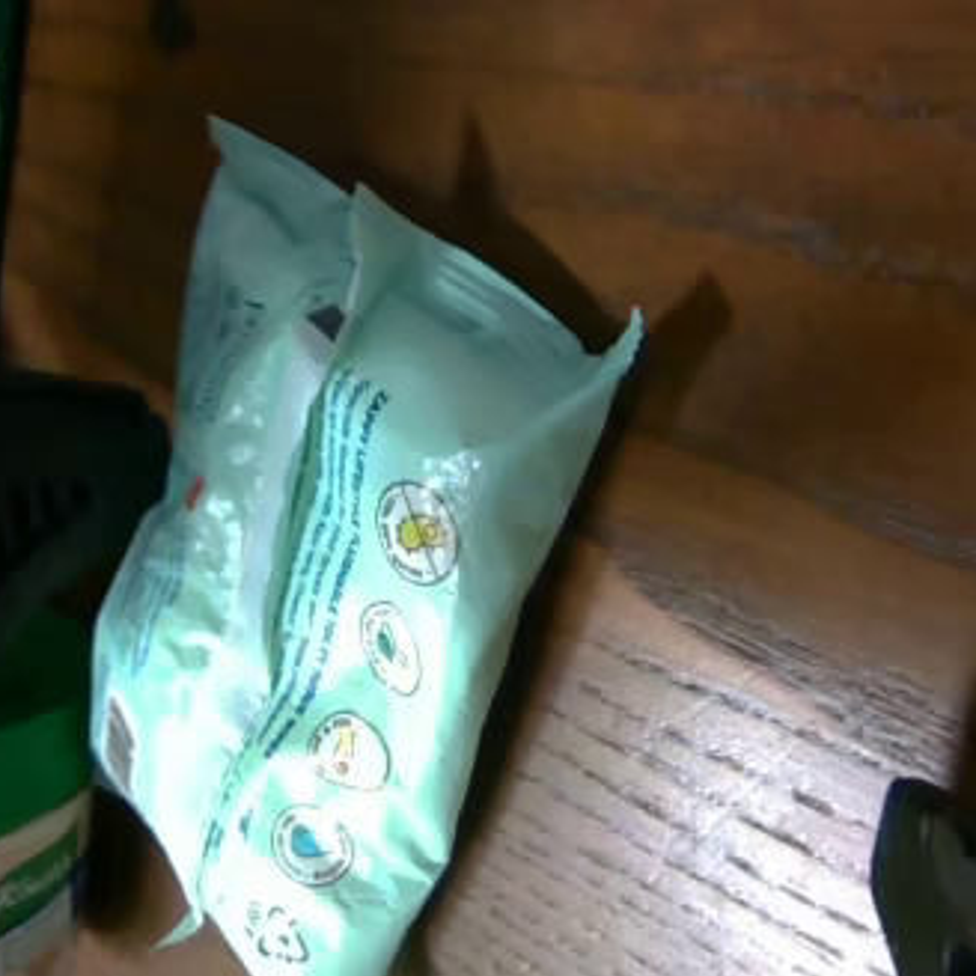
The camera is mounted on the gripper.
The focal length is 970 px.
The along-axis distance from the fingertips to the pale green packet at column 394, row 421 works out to 40 mm.
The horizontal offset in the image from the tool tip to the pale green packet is 1 mm to the left.
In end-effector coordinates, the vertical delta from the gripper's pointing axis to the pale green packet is 35 mm up.
